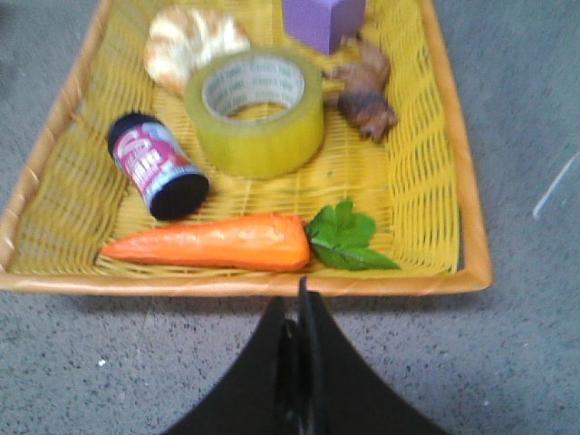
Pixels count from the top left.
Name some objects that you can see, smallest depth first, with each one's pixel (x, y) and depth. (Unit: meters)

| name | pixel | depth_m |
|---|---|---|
| orange toy carrot | [275, 242] | 0.283 |
| black and pink can | [171, 187] | 0.306 |
| yellow wicker basket | [69, 198] | 0.311 |
| yellow tape roll | [279, 143] | 0.331 |
| purple box | [319, 24] | 0.417 |

